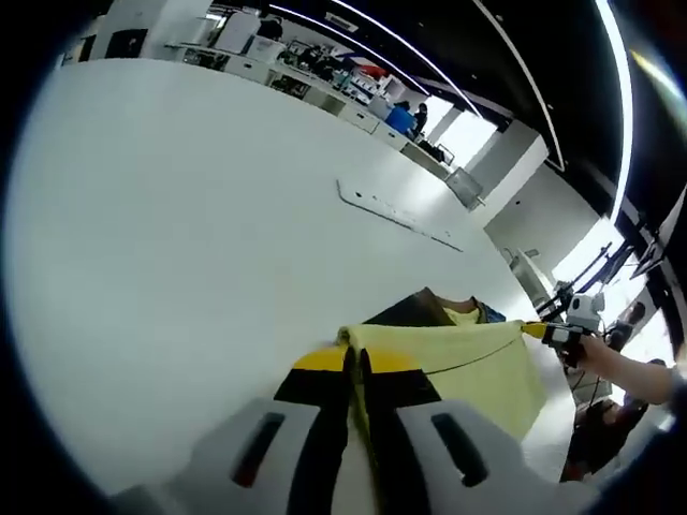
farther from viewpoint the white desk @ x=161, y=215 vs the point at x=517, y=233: the point at x=517, y=233
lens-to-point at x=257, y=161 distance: 24 cm
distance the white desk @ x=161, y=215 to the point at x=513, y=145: 476 cm
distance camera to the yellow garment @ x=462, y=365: 17 cm
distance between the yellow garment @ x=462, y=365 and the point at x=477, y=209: 426 cm
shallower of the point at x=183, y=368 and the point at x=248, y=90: the point at x=183, y=368
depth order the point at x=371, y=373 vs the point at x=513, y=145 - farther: the point at x=513, y=145
